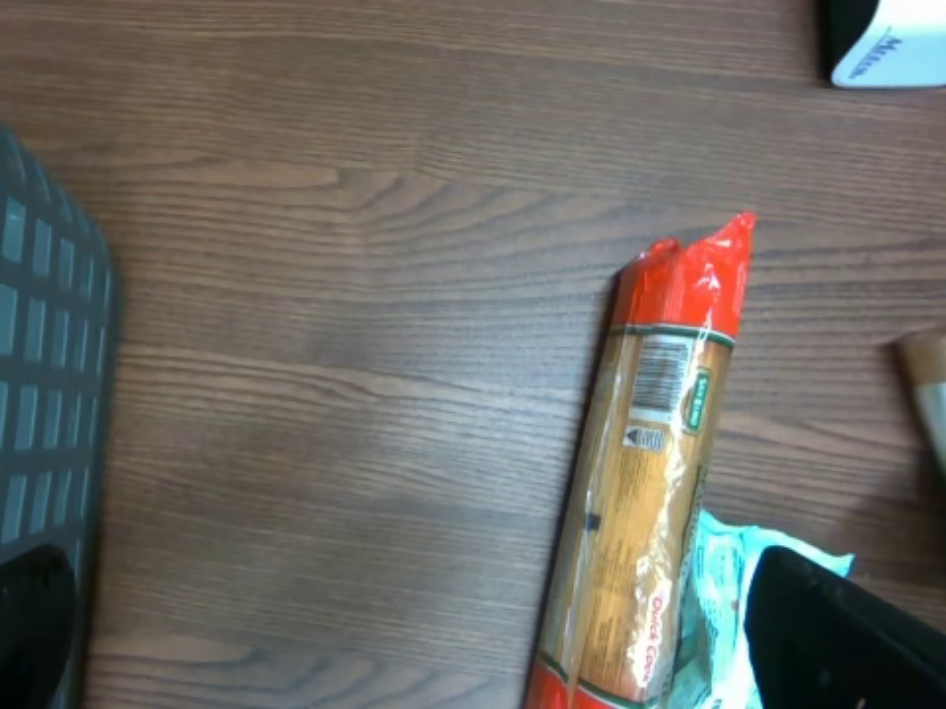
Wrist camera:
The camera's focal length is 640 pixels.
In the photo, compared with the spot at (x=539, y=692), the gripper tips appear higher.
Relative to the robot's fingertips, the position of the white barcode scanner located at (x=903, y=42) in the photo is higher.
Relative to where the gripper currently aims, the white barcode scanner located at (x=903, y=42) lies 0.28 m to the right and 0.07 m up.
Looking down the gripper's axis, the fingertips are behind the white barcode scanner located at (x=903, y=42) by 0.32 m.
